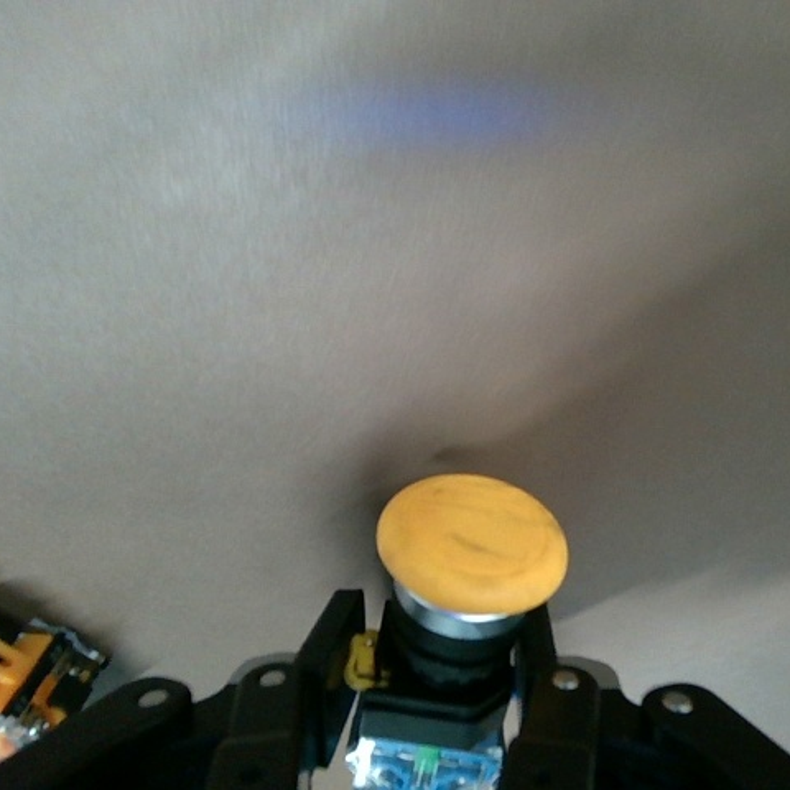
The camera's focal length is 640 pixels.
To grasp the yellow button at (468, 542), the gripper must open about 0.04 meters.
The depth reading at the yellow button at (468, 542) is 0.13 meters.
